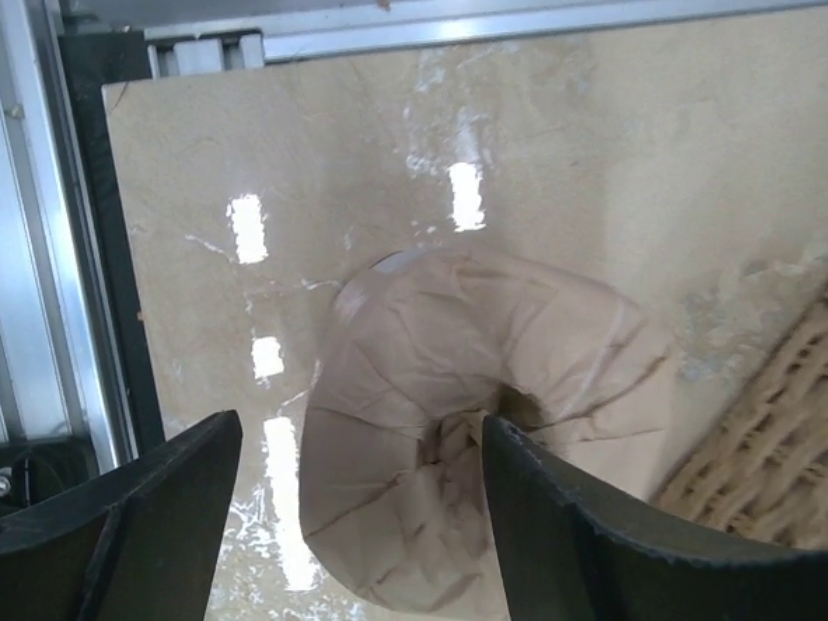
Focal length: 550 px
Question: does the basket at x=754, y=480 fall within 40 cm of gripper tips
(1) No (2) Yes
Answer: (2) Yes

